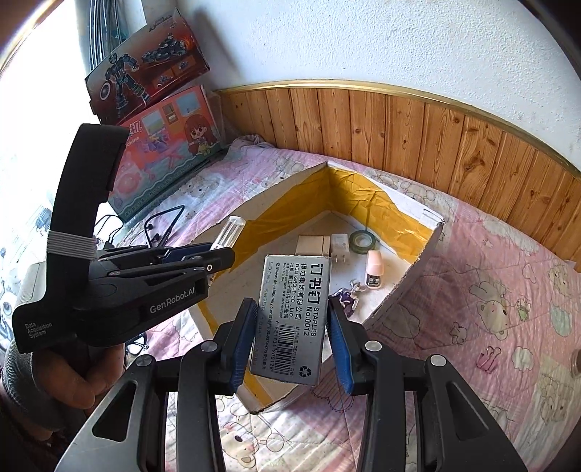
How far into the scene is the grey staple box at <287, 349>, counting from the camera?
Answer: 3.9 inches
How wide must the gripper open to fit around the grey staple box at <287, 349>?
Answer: 1.3 inches
